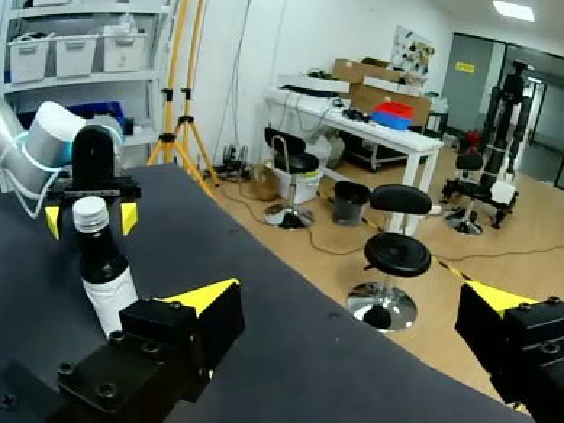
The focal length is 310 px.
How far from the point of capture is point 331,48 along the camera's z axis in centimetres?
274.8

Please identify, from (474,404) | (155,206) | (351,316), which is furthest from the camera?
(155,206)

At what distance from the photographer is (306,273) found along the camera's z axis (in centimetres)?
167.7

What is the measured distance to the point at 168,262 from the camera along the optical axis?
515 millimetres

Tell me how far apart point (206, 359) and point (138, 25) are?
2141 millimetres

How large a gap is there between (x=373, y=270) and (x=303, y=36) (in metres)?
2.150

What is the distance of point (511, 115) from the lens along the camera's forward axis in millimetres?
2042

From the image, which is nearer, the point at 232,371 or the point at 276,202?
the point at 232,371

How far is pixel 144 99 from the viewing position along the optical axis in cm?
197.6

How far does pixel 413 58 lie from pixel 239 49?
2.622 metres

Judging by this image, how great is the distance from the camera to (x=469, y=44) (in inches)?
145.53

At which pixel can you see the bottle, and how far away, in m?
[105,265], 0.299 m

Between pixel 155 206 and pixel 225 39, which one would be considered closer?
pixel 155 206

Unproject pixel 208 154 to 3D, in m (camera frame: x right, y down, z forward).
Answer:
(-0.653, -0.476, 2.565)

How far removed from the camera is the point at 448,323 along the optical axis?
133.7 cm

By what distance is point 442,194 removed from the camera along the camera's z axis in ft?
8.745

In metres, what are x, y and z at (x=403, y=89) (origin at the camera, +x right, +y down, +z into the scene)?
(1.129, -1.177, 2.579)

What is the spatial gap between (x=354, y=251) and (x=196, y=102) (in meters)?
1.645
